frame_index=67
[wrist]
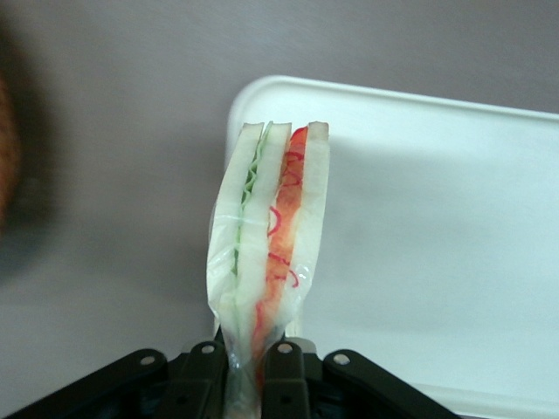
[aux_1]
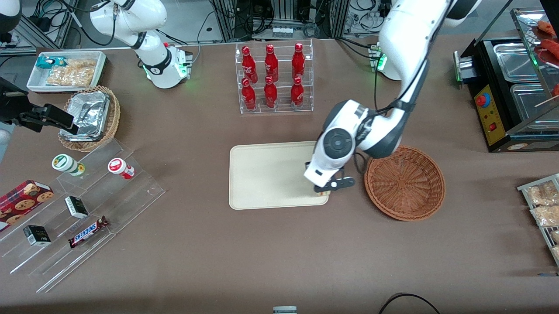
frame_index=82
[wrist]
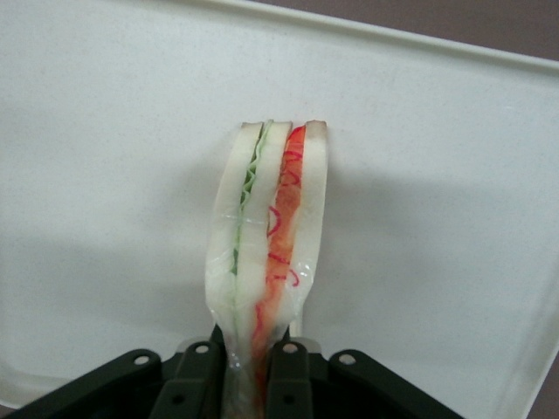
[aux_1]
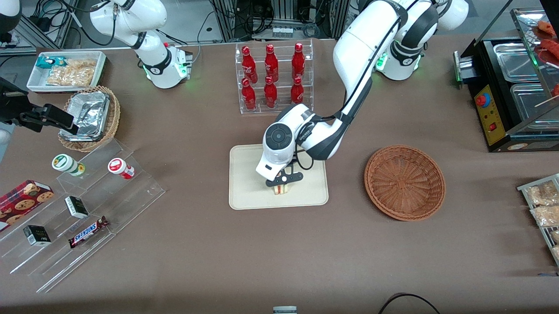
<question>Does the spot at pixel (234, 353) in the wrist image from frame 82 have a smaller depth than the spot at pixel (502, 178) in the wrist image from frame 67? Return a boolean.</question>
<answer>true</answer>
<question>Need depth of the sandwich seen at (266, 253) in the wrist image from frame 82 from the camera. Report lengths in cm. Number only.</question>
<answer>12.7</answer>
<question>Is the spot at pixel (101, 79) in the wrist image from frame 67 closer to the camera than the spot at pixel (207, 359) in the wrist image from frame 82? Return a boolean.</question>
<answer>false</answer>
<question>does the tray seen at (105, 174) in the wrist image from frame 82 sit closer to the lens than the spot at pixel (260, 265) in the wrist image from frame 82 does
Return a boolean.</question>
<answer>false</answer>
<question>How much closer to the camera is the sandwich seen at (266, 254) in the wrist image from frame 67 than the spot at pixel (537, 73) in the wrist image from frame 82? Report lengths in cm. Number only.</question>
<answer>5.0</answer>
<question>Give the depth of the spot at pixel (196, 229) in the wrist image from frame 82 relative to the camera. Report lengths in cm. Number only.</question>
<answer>20.2</answer>
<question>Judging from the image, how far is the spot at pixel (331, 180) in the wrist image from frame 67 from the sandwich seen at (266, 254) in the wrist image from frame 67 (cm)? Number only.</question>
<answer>13.8</answer>
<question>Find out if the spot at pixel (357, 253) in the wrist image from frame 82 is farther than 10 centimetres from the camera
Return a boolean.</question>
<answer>true</answer>
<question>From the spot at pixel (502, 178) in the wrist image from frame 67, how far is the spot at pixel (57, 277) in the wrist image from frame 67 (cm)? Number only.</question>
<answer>36.8</answer>
